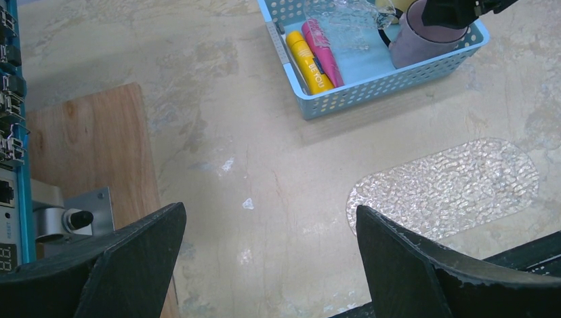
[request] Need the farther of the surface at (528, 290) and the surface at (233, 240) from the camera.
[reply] surface at (233, 240)
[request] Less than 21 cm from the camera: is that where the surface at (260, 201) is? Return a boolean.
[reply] false
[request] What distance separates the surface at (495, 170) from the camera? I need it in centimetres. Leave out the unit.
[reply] 43.4
